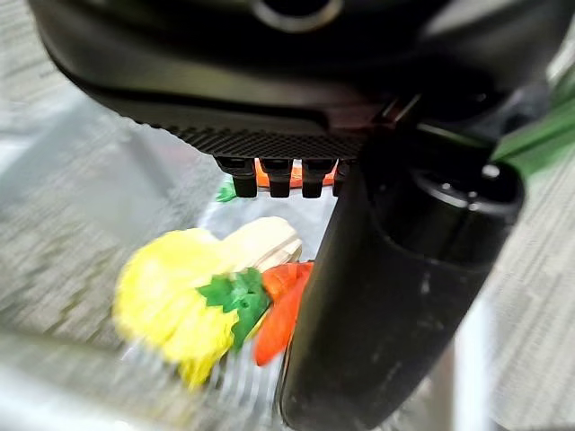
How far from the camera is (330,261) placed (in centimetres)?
7.1

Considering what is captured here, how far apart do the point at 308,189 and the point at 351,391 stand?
113mm

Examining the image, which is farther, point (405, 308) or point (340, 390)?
point (340, 390)

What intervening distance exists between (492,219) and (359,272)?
2.7 centimetres

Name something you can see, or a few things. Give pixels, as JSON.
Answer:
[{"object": "yellow vegetable", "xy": [175, 301]}]

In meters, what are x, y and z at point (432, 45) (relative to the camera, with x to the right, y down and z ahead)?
(0.019, -0.027, 0.041)

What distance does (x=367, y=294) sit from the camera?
6.3cm

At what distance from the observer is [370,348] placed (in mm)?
72

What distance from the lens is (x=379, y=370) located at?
2.96 inches

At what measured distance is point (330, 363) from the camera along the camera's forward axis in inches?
3.24

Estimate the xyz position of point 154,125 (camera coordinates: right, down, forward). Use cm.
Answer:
(-3.4, -2.3, 6.4)

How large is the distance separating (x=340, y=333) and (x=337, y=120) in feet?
0.178

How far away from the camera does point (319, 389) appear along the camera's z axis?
9.2 centimetres

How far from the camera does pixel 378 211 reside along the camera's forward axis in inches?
2.14

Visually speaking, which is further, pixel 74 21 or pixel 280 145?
pixel 280 145

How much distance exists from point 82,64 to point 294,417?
4.91 inches

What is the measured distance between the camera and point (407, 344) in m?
0.067
